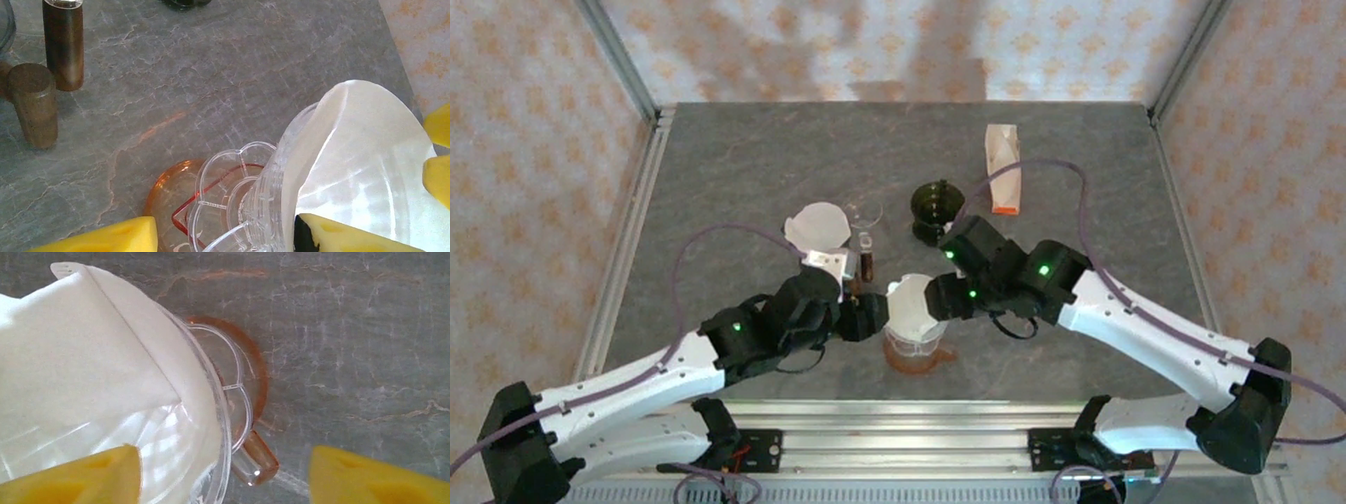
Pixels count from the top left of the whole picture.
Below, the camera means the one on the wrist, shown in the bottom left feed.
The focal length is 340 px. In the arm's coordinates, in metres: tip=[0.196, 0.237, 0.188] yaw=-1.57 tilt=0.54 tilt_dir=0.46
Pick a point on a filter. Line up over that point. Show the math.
Filter: pixel (59, 366)
Where the gripper would land: (282, 386)
Gap right in the image ~ -0.064 m
Gap up in the image ~ 0.025 m
Image right, in the arm's axes = (cos(yaw), sin(yaw)) = (cos(-1.57), sin(-1.57)) = (0.001, -1.000)
Image up, in the arm's axes = (-sin(yaw), cos(yaw)) = (1.000, 0.001)
Move = gap right * image right + gap up * image up = -0.064 * (0.001, -1.000) + 0.025 * (1.000, 0.001) = (0.025, 0.064) m
Target = tip + move = (0.196, 0.237) + (0.025, 0.064) = (0.221, 0.301) m
Length of the move = sqrt(0.025**2 + 0.064**2) = 0.069 m
Lined up already (within 0.02 m)? 0.069 >= 0.02, so no
